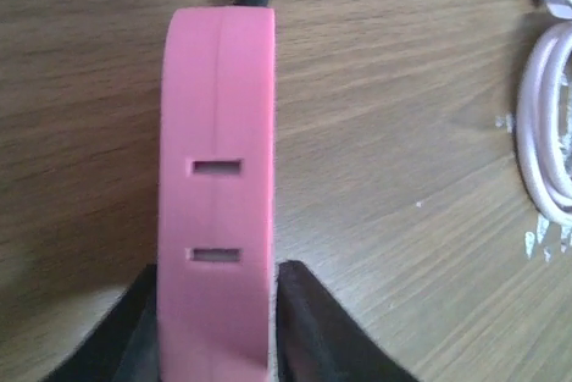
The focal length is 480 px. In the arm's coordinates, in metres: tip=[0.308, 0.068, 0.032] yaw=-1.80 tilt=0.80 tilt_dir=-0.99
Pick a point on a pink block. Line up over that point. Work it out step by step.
Pink block: at (215, 265)
Spot straight below the gripper: (226, 292)
Error right in the image ≈ -0.018 m
Error up in the image ≈ 0.011 m
Image right, in the arm's axes = (cos(yaw), sin(yaw)) = (cos(-1.80), sin(-1.80)) = (-0.227, -0.974)
Image up, in the arm's axes = (-sin(yaw), cos(yaw)) = (0.974, -0.227)
Move = error right × image right + error up × image up = -0.018 × (-0.227, -0.974) + 0.011 × (0.974, -0.227) = (0.015, 0.015) m
Target = tip + move = (0.308, 0.068) + (0.015, 0.015) = (0.323, 0.083) m
Length of the move = √(0.015² + 0.015²) = 0.021 m
Lined up before moving (within 0.02 m)? 0.021 ≥ 0.02, so no
